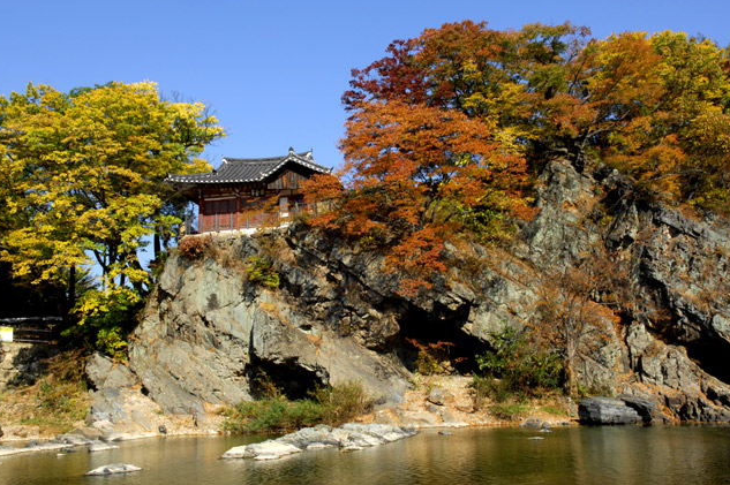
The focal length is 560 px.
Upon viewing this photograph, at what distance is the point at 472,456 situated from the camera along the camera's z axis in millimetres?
17173

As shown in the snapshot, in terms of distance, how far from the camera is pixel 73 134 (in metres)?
29.8

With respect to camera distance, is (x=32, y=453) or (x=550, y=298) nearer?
(x=32, y=453)

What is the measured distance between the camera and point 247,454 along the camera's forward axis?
19091 millimetres

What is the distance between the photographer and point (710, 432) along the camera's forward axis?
69.7 ft

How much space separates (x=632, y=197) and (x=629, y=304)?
23.6ft

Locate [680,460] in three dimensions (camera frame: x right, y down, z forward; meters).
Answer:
(9.03, 6.23, 15.89)

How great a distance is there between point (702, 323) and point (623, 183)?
9333 mm

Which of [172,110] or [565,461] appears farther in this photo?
[172,110]

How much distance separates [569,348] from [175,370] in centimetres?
1916

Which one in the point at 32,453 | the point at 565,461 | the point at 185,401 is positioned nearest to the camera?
the point at 565,461

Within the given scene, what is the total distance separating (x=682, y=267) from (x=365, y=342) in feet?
57.1

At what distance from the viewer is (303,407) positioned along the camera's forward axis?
80.4 ft

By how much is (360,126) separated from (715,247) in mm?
20341

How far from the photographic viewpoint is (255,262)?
29553 millimetres

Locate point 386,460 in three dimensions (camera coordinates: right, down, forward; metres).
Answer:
(0.67, 6.69, 17.11)

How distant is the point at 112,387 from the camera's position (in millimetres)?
27025

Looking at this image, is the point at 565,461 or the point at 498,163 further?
the point at 498,163

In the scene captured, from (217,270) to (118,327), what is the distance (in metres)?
6.14

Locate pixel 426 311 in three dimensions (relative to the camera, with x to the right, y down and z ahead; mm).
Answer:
(3070, 3472, 27930)

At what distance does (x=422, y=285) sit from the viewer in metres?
27.9

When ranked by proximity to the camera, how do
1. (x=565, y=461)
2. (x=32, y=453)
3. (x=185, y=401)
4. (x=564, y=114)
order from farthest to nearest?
(x=564, y=114), (x=185, y=401), (x=32, y=453), (x=565, y=461)

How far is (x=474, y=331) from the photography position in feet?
91.1
